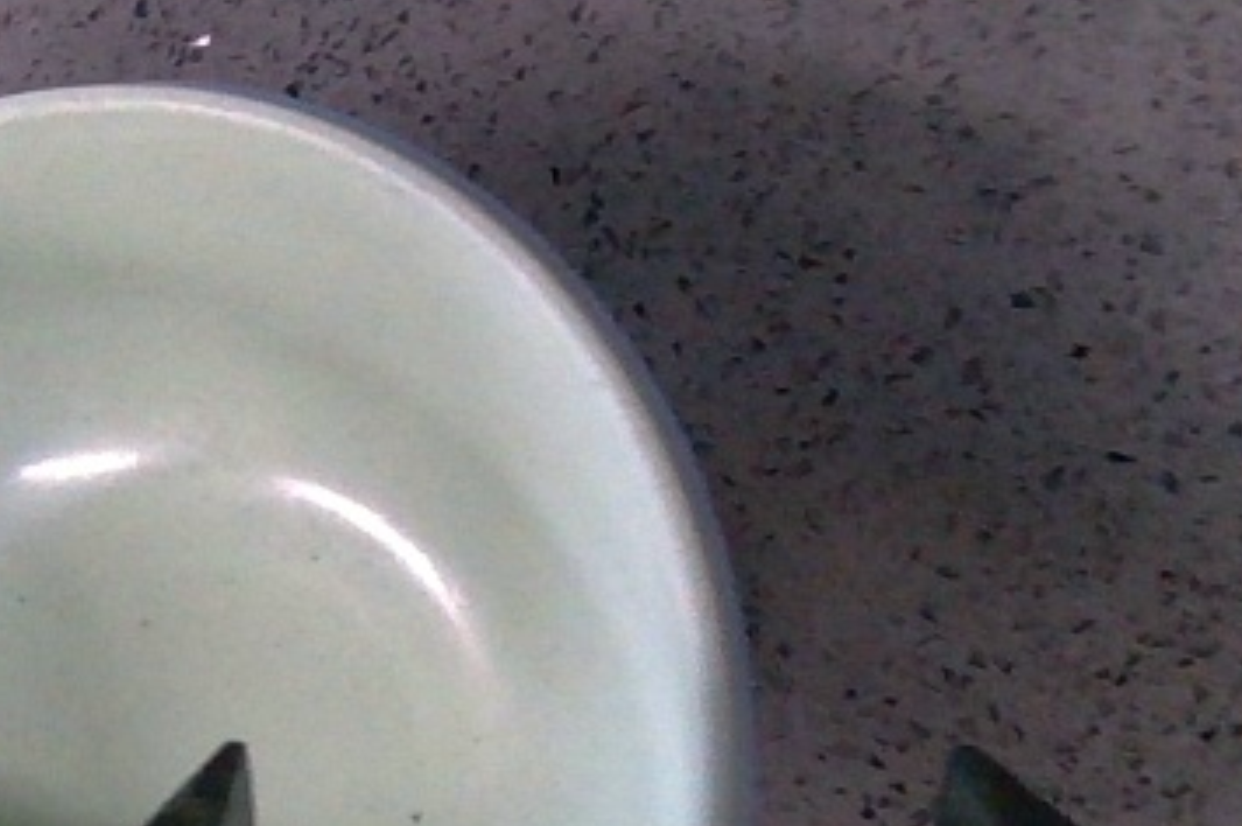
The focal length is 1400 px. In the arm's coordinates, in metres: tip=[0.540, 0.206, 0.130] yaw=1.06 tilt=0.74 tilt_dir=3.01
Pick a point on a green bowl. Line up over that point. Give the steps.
Green bowl: at (92, 435)
Where the gripper would land: (722, 742)
Error right in the picture ~ -0.083 m
Error up in the picture ~ 0.040 m
Picture right, in the arm's axes = (cos(yaw), sin(yaw)) = (cos(1.06), sin(1.06)) = (0.489, 0.872)
Picture up, in the arm's axes = (-sin(yaw), cos(yaw)) = (-0.872, 0.489)
Move = error right * picture right + error up * picture up = -0.083 * (0.489, 0.872) + 0.040 * (-0.872, 0.489) = (-0.075, -0.053) m
Goal = tip + move = (0.540, 0.206) + (-0.075, -0.053) = (0.465, 0.153) m
Length of the move = sqrt((-0.075)**2 + (-0.053)**2) = 0.092 m
Lined up before moving (within 0.02 m)? 0.092 >= 0.02, so no
